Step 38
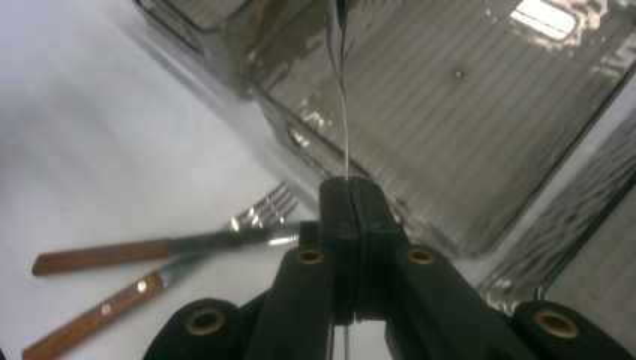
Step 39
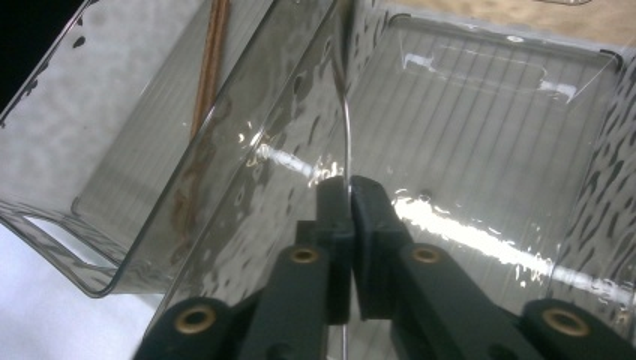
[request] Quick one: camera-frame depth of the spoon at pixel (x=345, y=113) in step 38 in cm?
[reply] 24 cm
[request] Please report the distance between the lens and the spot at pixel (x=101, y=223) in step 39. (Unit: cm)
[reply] 26 cm
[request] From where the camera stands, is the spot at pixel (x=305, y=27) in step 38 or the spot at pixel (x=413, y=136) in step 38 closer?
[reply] The spot at pixel (x=305, y=27) in step 38
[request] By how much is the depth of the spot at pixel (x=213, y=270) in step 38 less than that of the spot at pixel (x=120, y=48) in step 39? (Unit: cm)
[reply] 4 cm
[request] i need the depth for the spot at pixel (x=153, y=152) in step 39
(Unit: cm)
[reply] 27 cm
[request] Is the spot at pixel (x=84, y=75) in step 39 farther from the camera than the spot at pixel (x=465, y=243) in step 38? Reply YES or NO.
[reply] YES
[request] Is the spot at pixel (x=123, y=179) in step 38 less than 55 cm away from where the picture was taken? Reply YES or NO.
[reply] YES
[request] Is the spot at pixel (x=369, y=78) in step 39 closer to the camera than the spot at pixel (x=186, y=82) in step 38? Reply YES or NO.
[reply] YES
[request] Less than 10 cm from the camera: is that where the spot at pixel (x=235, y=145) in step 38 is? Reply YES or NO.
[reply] NO
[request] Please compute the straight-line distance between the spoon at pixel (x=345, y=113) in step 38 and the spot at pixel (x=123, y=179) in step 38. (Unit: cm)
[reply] 18 cm
